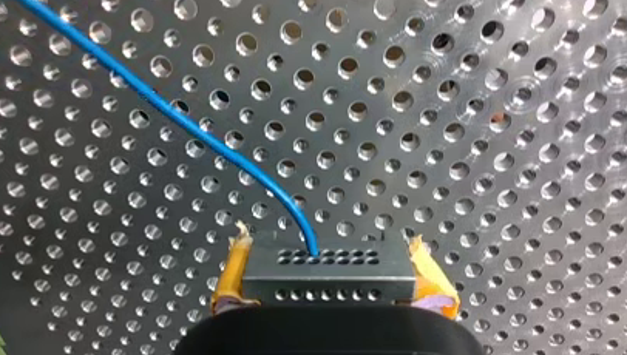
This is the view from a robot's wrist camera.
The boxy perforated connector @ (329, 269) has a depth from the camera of 4 inches.
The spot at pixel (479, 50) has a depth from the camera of 8 inches.
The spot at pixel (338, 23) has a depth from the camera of 8 inches.
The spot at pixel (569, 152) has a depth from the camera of 8 inches.
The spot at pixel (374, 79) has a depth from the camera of 8 inches.
